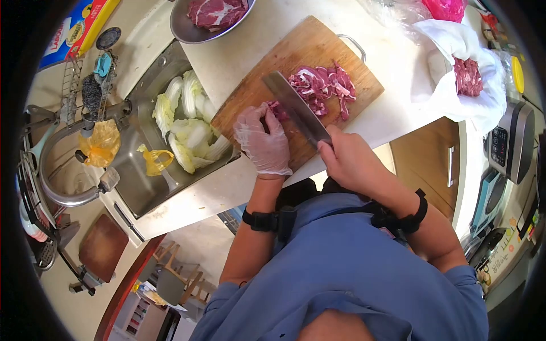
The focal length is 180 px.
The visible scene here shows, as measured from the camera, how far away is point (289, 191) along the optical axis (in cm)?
65.5

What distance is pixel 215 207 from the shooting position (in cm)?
47.4

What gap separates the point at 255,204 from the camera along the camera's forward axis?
0.325m

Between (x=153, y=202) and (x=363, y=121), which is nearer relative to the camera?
(x=363, y=121)

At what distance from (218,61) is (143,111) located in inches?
13.54

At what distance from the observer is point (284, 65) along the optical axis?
0.290m

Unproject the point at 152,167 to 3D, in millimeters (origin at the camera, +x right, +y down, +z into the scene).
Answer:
(-508, -21, 547)

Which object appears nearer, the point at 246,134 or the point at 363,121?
the point at 246,134

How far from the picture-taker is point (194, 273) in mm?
2087

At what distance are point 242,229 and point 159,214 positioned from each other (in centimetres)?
44.3

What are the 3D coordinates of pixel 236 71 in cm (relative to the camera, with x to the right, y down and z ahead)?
(-9.9, -21.4, 31.6)

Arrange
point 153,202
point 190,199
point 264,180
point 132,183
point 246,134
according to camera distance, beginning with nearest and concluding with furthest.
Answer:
point 246,134 → point 264,180 → point 190,199 → point 132,183 → point 153,202

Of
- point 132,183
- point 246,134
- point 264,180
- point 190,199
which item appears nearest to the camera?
point 246,134

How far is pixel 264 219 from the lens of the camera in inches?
12.54

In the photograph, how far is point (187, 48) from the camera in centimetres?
29.2

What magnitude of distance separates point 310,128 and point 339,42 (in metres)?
0.193

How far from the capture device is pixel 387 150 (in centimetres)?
119.2

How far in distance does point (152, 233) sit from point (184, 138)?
0.500 m

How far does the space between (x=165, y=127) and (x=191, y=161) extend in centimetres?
15.3

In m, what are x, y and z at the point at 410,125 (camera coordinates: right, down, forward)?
(0.303, -0.114, 0.326)

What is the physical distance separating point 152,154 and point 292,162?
443 mm

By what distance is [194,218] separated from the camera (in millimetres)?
507
